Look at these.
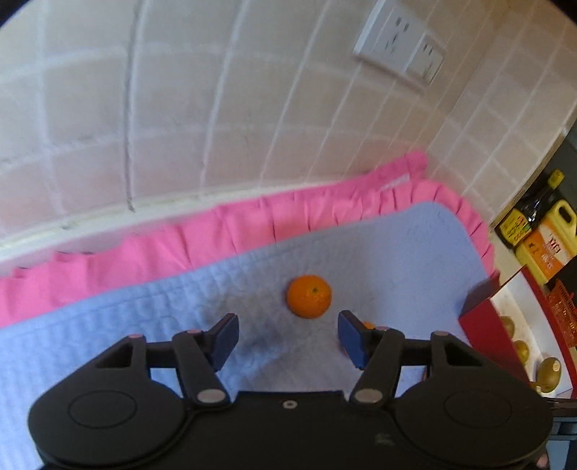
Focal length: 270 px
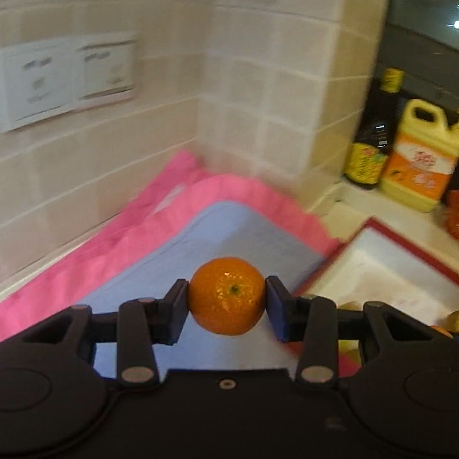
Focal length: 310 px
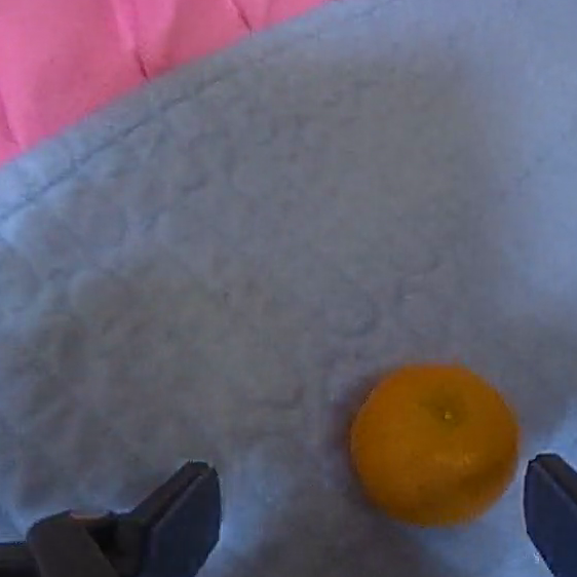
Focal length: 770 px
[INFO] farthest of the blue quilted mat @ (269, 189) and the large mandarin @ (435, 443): The blue quilted mat.
